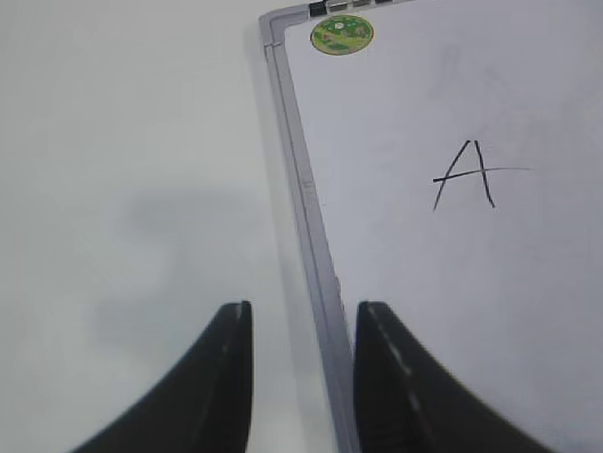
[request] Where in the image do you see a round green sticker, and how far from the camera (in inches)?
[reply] column 340, row 33, 19 inches
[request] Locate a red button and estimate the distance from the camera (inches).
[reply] Not in frame.
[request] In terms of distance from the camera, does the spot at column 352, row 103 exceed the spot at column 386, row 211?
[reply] Yes.
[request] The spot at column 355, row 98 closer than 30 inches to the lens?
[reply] Yes.
